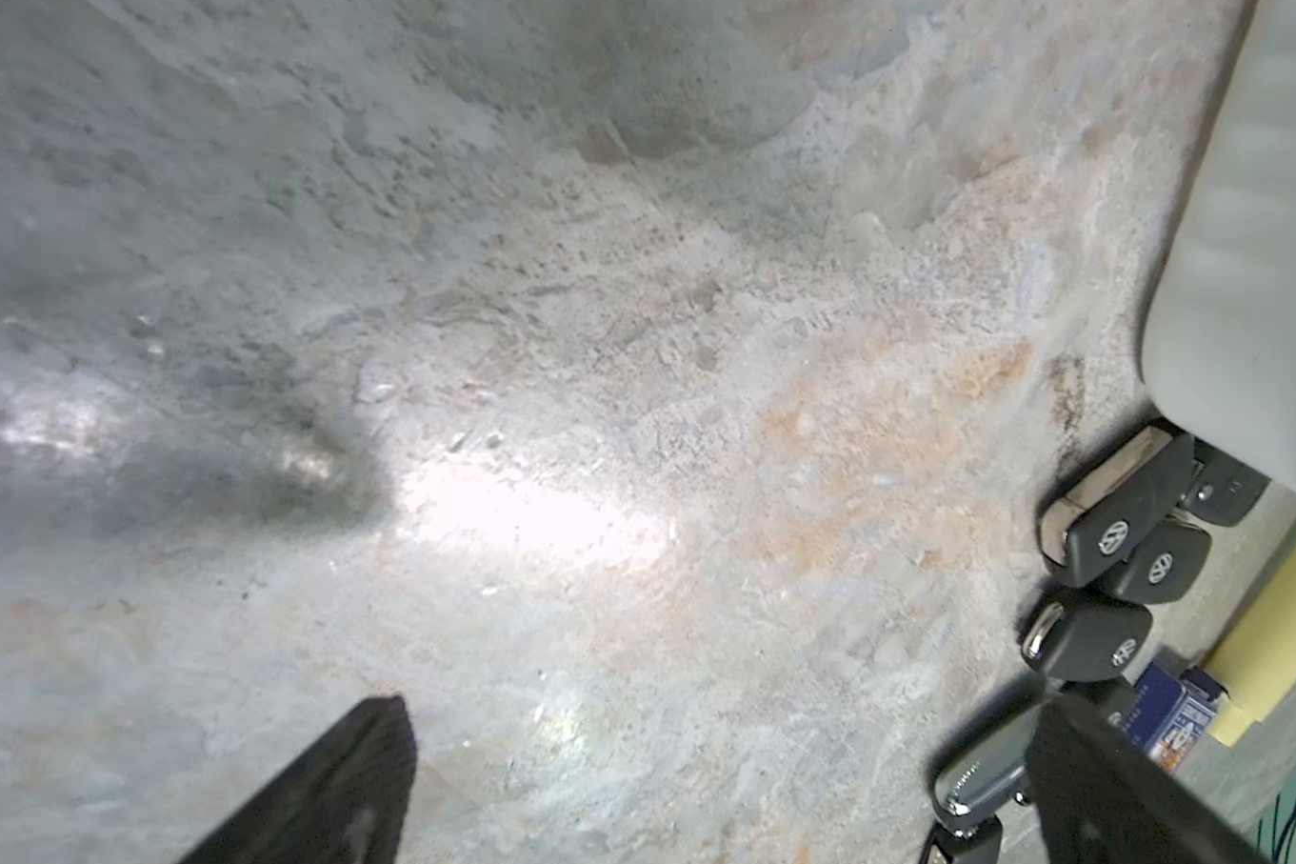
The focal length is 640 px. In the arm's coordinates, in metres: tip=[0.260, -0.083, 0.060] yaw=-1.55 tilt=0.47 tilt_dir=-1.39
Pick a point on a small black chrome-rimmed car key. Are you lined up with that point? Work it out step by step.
Small black chrome-rimmed car key: pixel (958, 862)
Spot straight below the gripper: (606, 520)
Error right in the image ≈ 0.133 m
Error up in the image ≈ -0.195 m
Image right, in the arm's axes = (cos(yaw), sin(yaw)) = (cos(-1.55), sin(-1.55)) = (0.021, -1.000)
Image up, in the arm's axes = (-sin(yaw), cos(yaw)) = (1.000, 0.021)
Move = error right × image right + error up × image up = 0.133 × (0.021, -1.000) + (-0.195) × (1.000, 0.021) = (-0.192, -0.137) m
New position = tip + move = (0.260, -0.083) + (-0.192, -0.137) = (0.068, -0.220) m
Distance to move = √((-0.192)² + (-0.137)²) = 0.236 m
Lined up (within 0.02 m)? 0.236 ≥ 0.02, so no
